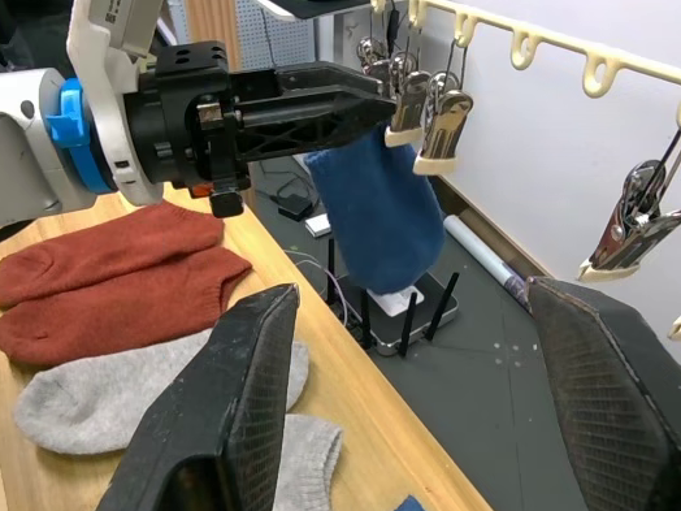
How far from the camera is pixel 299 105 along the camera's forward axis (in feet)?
0.713

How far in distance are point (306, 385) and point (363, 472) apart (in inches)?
3.18

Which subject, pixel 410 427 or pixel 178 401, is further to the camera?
pixel 410 427

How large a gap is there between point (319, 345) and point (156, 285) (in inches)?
6.08

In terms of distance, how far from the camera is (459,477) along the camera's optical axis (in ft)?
1.128

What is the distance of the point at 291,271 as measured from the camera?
48.3 cm

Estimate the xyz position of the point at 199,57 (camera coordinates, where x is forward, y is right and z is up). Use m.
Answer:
(0.219, -0.061, 0.085)

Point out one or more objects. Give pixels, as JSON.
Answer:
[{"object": "blue sock", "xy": [377, 217]}]

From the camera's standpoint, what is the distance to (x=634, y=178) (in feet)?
0.598

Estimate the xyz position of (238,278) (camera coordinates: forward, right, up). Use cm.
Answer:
(46.3, -9.1, -2.1)

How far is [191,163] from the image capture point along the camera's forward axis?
22.1cm

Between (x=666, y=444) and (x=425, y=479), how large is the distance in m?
0.316

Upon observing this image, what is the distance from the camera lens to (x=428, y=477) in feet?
1.136

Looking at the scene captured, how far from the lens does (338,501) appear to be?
1.091 ft

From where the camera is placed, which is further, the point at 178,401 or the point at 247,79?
the point at 247,79

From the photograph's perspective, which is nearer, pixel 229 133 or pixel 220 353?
pixel 220 353

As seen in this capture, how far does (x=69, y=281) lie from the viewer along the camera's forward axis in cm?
45.1

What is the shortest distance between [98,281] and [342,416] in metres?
0.248
